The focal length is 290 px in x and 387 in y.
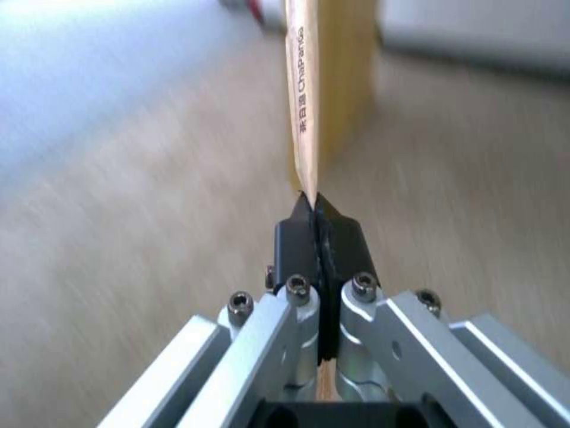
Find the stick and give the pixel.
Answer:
(306, 100)

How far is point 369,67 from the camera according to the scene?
62.5 cm

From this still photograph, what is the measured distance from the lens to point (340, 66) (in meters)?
0.494

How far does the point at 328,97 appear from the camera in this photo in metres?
0.485

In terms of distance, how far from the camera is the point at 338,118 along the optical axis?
0.545 metres

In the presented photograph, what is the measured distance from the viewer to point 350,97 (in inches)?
22.42
